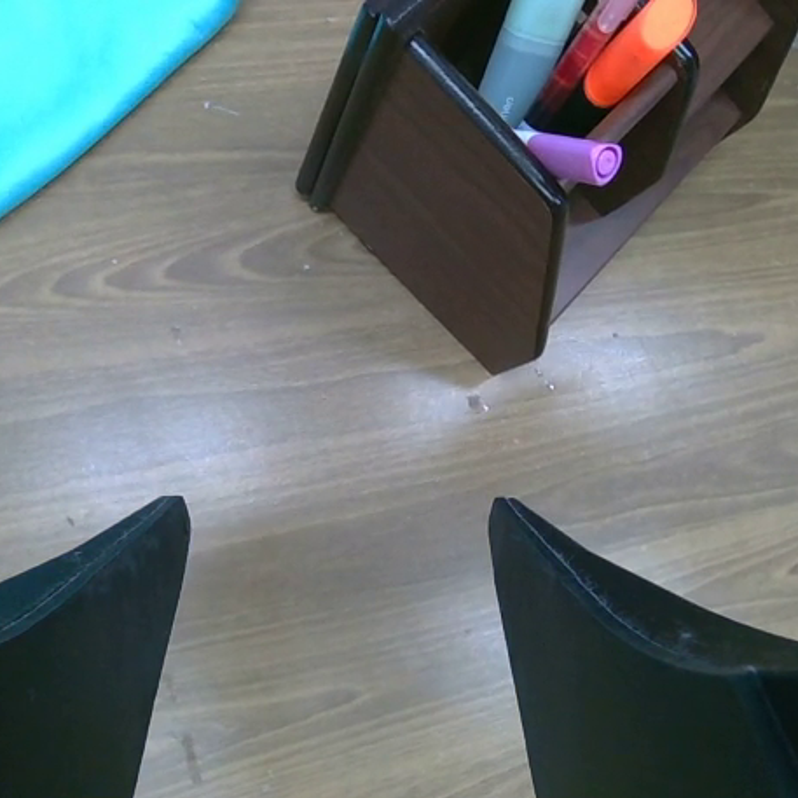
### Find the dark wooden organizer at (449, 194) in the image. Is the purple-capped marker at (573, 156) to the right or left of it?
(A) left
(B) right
B

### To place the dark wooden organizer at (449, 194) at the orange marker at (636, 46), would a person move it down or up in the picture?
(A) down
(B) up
B

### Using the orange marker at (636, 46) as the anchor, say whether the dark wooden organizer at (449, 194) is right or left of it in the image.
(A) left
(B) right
A

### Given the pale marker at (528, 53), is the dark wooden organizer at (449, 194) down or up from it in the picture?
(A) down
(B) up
A

